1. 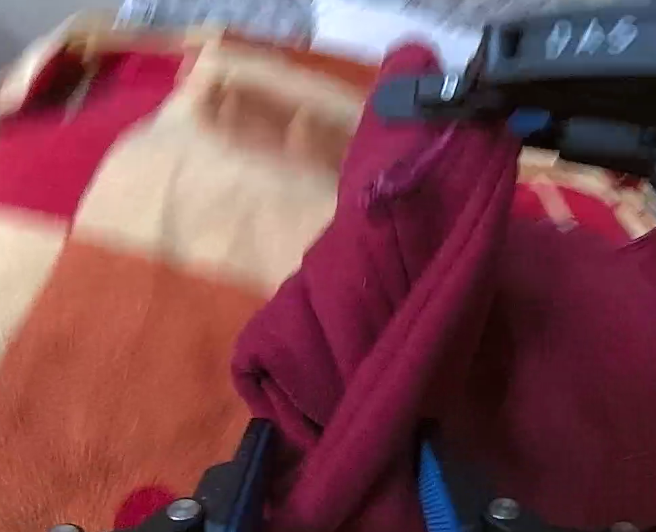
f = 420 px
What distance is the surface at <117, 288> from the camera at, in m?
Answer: about 0.179 meters
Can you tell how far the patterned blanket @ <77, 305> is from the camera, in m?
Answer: about 0.168 meters
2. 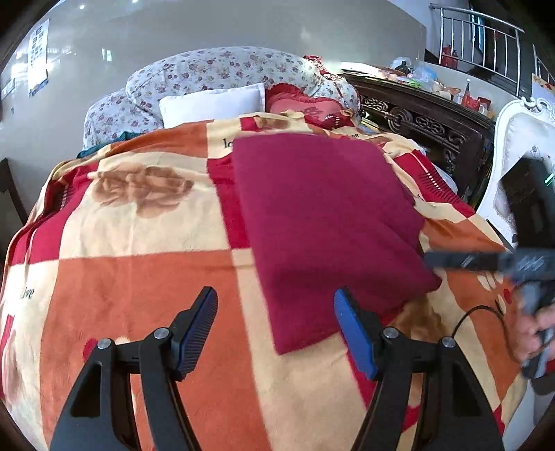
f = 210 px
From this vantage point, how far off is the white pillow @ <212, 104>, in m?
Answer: about 0.638 meters
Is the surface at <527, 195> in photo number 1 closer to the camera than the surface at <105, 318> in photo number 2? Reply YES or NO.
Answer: NO
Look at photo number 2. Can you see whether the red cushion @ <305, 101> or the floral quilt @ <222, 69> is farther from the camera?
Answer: the red cushion
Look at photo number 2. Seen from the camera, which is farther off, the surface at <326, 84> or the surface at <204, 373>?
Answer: the surface at <326, 84>
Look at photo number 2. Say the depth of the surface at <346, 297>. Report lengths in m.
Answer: about 0.103 meters
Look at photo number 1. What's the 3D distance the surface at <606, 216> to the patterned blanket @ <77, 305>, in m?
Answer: about 0.490 meters
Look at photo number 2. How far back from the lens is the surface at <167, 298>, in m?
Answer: about 0.190 meters
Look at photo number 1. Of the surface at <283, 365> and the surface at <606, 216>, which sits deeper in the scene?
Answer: the surface at <606, 216>
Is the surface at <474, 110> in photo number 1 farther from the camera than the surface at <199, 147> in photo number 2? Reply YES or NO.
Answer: NO
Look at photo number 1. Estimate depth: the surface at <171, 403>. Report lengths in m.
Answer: about 0.157 meters
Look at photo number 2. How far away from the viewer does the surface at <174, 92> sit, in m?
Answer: about 0.636 meters
